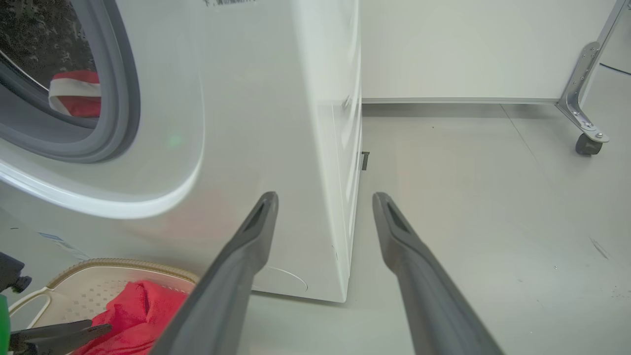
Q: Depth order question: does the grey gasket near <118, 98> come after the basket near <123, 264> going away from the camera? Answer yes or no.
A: No
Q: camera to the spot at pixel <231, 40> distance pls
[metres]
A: 0.127 meters
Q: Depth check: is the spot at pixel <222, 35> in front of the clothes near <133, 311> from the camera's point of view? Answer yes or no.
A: Yes
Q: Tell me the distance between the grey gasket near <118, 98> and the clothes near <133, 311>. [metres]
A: 0.280 meters
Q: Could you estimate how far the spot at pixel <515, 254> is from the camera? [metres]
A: 0.400 meters
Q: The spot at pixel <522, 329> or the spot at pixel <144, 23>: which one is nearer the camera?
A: The spot at pixel <144, 23>
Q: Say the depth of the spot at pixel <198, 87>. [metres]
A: 0.163 meters
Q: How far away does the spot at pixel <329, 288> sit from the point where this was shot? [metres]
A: 0.321 meters
